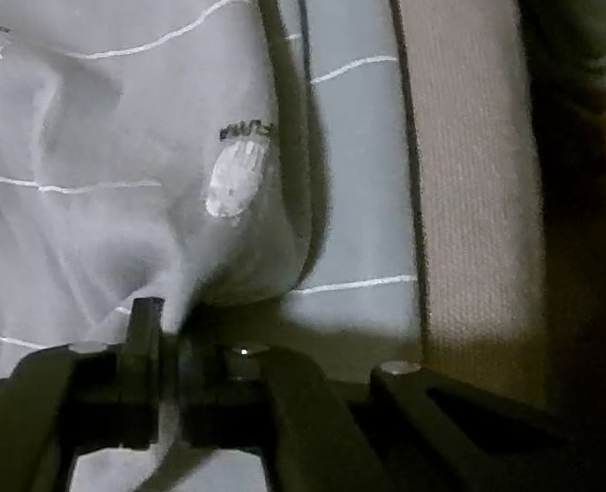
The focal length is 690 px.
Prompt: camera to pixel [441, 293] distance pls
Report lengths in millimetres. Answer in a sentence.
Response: Pixel [441, 293] is at a depth of 160 millimetres.

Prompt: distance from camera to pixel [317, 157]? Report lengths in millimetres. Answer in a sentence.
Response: Along the camera's viewing axis, pixel [317, 157] is 174 millimetres out.

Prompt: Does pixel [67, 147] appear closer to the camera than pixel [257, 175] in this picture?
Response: No.

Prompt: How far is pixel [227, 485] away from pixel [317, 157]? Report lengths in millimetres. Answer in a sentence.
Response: The real-world distance between pixel [227, 485] and pixel [317, 157] is approximately 83 millimetres.

